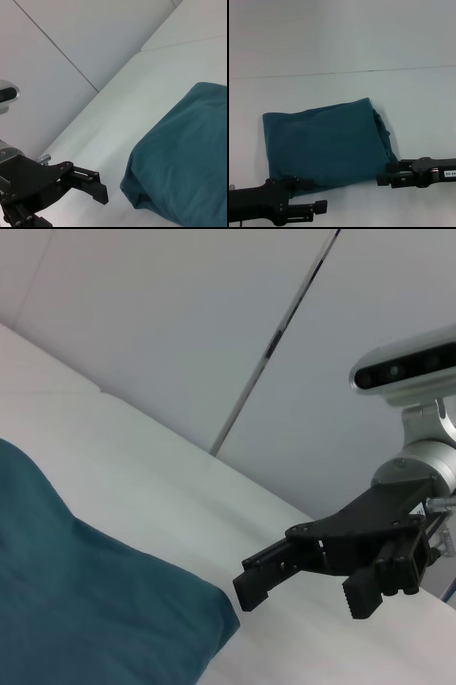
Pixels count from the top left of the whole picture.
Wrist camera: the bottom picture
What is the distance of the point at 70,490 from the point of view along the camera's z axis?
0.50m

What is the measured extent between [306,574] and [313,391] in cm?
29.1

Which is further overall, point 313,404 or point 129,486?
point 313,404

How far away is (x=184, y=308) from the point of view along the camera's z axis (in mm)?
827

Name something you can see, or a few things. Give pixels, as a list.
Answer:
- shirt [35,590]

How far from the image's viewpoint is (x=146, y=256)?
83.1 cm

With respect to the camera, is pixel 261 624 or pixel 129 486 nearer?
pixel 261 624

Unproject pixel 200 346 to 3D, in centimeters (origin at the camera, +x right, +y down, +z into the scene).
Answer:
(-3.9, -15.9, 82.9)

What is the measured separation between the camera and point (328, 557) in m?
0.35

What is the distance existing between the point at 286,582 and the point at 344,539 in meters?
0.23

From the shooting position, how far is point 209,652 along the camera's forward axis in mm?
364

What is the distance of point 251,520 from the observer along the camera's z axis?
66.7 centimetres

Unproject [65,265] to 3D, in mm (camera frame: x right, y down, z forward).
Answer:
(-242, -287, 867)

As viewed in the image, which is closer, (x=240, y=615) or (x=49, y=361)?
(x=240, y=615)

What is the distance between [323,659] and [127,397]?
53.0cm

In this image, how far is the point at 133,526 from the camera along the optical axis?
1.629 feet

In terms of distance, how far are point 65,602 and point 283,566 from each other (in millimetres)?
136

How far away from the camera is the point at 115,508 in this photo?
0.51 metres
